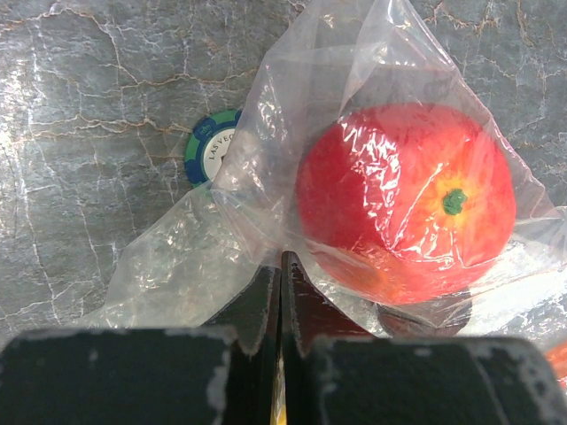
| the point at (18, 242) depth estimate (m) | 0.139 |
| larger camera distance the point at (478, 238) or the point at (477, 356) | point at (478, 238) |
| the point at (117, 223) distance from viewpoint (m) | 0.151 |
